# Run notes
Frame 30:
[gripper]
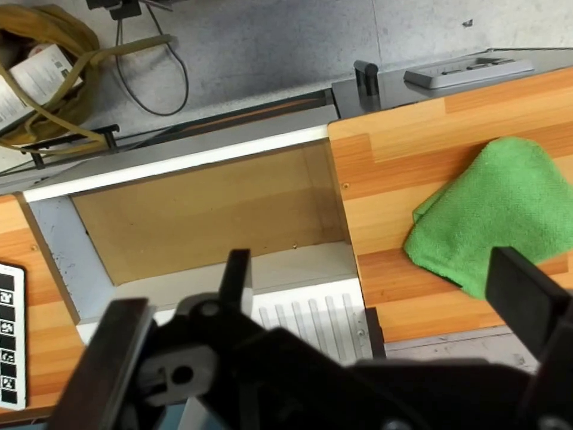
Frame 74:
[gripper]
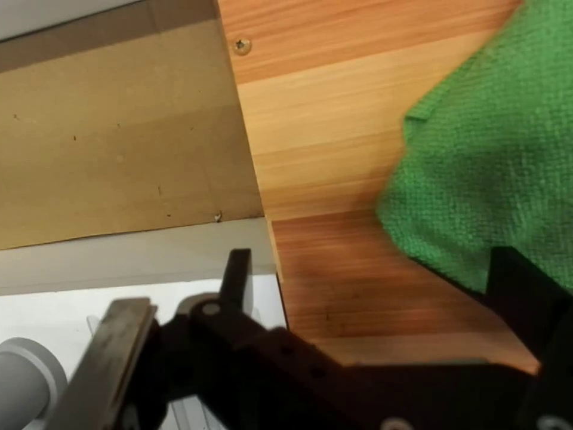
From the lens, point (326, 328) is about 0.203 m away.
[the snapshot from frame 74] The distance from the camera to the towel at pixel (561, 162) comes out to 0.131 m.
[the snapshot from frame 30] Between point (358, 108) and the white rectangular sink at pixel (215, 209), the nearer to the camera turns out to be point (358, 108).
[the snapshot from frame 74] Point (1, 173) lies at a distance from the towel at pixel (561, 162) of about 0.369 m.
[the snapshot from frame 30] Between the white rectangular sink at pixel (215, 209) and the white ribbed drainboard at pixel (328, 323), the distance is 0.193 m.
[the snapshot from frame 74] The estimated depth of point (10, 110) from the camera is 0.320 m.
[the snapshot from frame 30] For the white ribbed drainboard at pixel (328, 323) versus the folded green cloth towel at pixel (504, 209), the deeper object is the white ribbed drainboard.
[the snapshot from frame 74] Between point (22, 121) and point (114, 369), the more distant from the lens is point (22, 121).
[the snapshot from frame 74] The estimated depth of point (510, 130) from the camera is 0.135 m.
